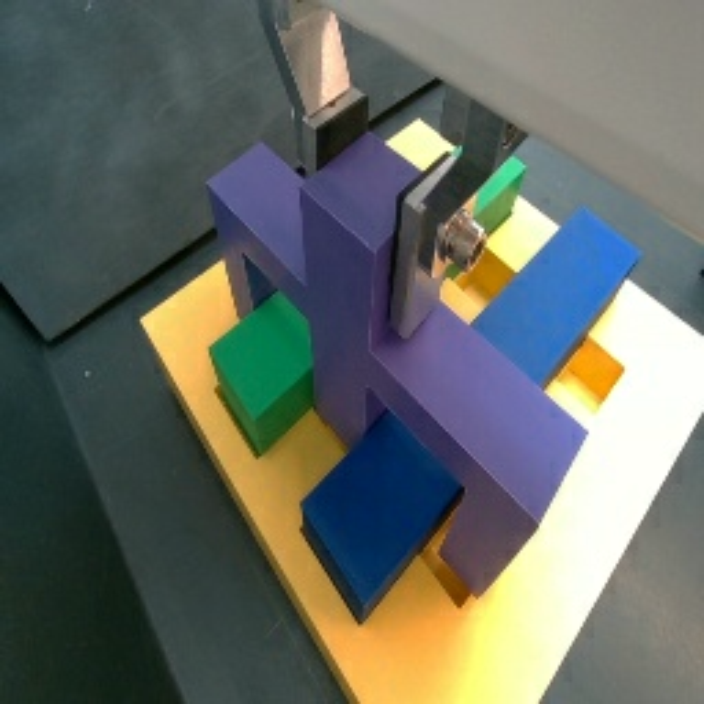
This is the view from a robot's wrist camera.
The point at 301,606 lies at roughly 7.4 inches from the camera.
The point at 526,97 is at a depth of 2.6 inches.
In the depth comparison of the point at 218,650 and the point at 215,86, the closer one is the point at 218,650.
distance from the point at 526,97 to the point at 72,521 is roughly 9.5 inches
In camera coordinates, the point at 72,521 has a depth of 8.5 inches.
The point at 259,565 lies at roughly 9.2 inches from the camera.
Between the point at 301,606 and the point at 427,202, the distance is 5.6 inches.
